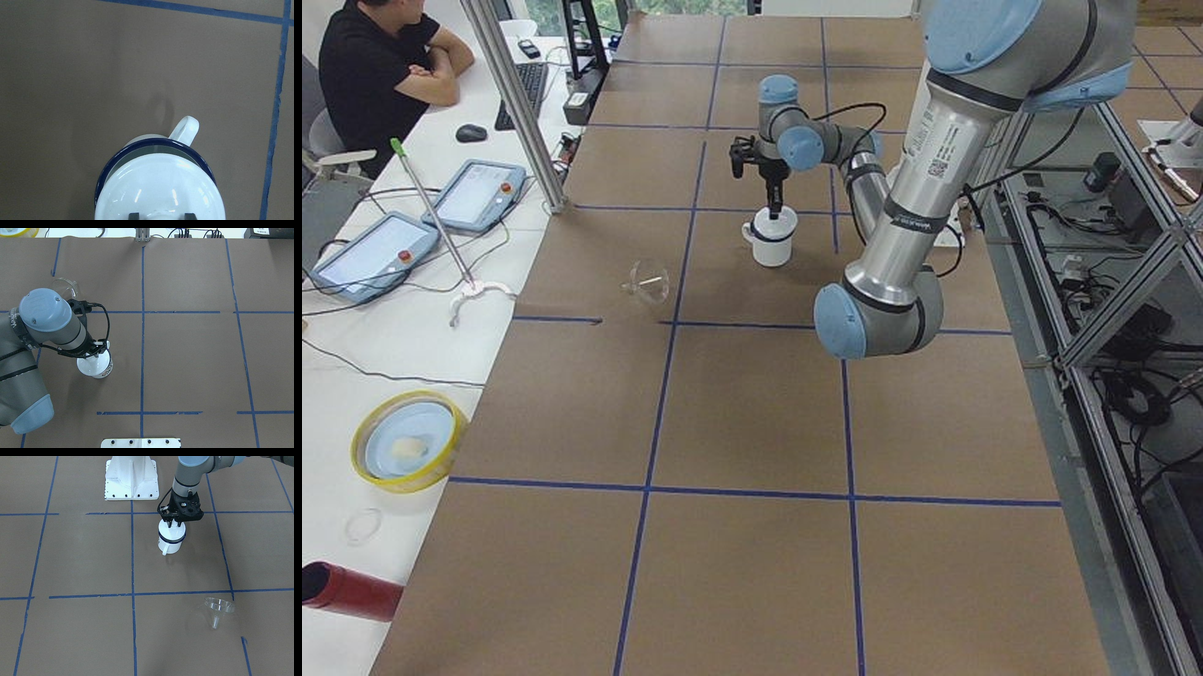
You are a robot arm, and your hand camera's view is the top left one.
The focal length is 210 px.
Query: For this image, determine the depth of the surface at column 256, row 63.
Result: 29.1 cm
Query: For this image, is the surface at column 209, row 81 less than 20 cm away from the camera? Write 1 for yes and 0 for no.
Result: 0
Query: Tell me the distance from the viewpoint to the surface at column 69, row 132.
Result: 28.4 cm
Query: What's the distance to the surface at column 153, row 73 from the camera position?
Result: 28.7 cm
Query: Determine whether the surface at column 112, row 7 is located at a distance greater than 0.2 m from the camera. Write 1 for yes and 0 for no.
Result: 1
